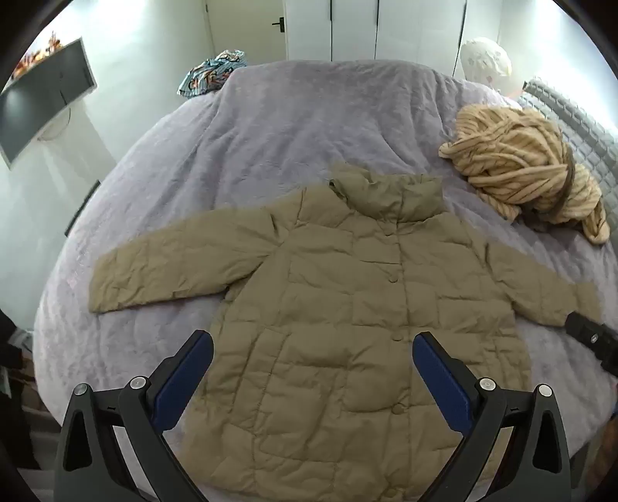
The range from the camera to point (296, 138) is 0.616 m.
The depth of point (141, 92) exceeds that of point (250, 217) by 0.679 m.
The camera sees point (432, 99) at a depth of 0.667 m.
